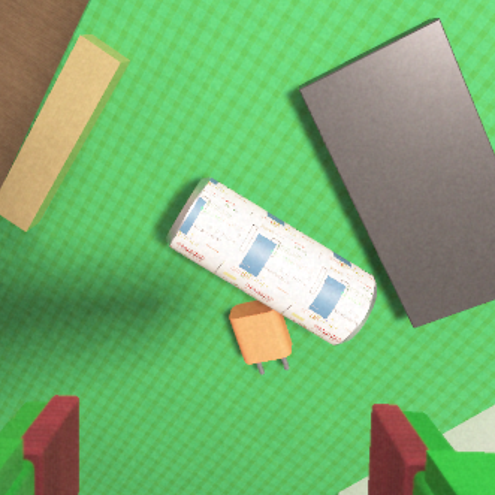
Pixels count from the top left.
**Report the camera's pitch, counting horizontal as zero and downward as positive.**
66°.

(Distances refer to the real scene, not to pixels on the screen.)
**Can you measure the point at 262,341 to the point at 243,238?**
93 mm.

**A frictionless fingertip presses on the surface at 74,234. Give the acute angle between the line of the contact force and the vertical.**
0°.

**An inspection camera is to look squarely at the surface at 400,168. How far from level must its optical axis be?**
90°.

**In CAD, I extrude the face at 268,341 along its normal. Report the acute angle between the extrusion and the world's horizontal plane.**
90°.

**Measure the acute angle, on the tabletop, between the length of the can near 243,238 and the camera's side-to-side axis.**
31°.

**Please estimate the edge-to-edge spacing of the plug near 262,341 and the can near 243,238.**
6 mm.

